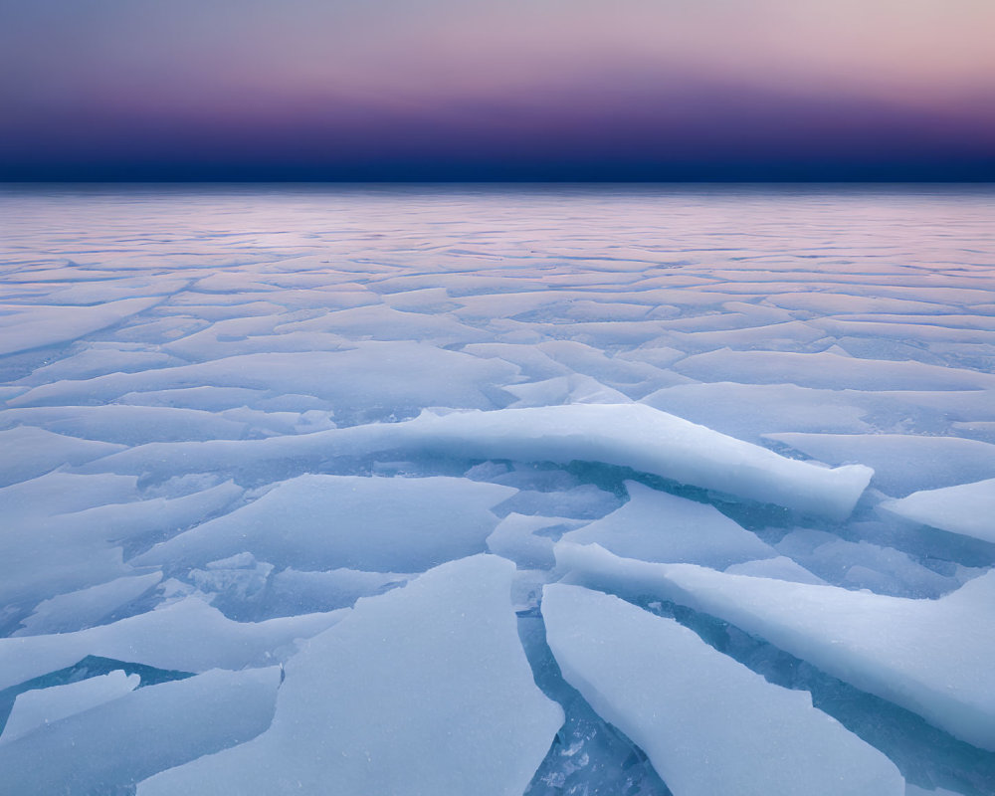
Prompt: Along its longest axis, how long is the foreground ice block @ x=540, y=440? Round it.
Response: about 2.2 meters

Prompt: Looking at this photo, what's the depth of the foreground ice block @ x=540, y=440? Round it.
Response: about 2.3 meters

